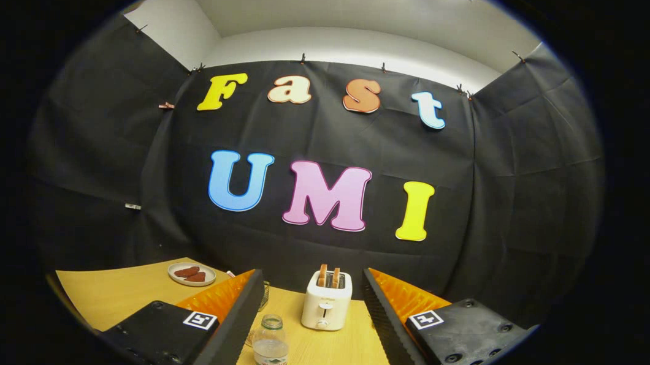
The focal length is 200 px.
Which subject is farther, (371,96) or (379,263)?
(371,96)

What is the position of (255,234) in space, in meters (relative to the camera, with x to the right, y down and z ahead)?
(-0.292, 0.249, 0.785)

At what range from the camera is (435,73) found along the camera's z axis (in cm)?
99.9

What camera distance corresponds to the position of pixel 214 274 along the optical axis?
0.620 m

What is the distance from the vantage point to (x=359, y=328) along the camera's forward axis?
0.423 metres

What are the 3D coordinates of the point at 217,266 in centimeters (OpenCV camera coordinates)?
(-51.1, 45.8, 78.7)

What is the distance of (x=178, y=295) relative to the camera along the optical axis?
0.410 metres

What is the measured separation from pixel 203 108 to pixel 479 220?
1604 mm

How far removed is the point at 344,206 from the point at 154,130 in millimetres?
1239

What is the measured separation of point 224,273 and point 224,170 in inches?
21.10

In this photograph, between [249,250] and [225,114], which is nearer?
[249,250]

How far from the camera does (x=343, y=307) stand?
15.76 inches

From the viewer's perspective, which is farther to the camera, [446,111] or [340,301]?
[446,111]

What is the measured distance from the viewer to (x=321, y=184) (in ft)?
2.672

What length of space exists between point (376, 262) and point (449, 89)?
1.154 metres

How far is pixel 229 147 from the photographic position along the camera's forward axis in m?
0.878

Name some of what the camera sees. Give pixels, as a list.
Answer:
- table [119, 294]

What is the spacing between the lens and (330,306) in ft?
1.294
